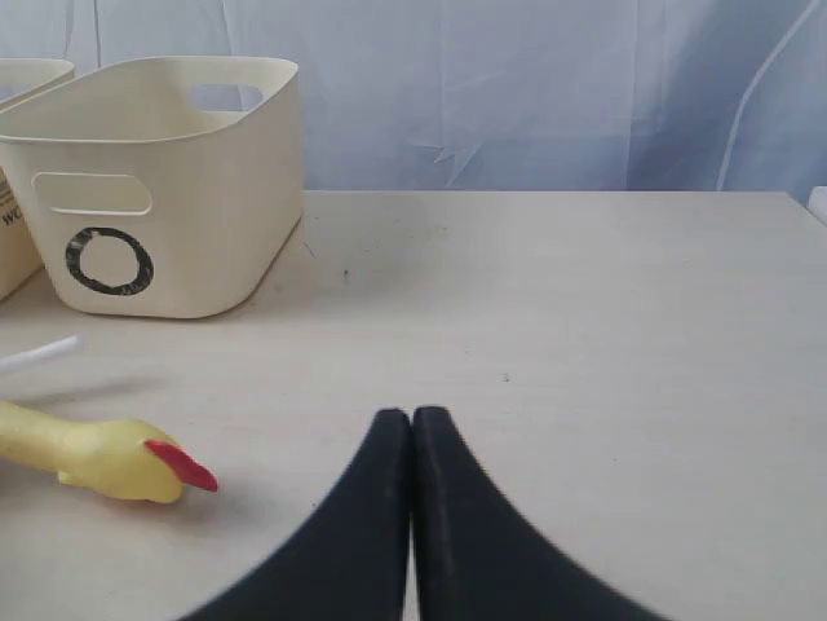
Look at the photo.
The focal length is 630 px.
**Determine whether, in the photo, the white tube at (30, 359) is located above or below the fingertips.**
above

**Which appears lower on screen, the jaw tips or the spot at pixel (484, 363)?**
the jaw tips

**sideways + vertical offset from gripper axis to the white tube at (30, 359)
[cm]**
left 23.7, down 11.4

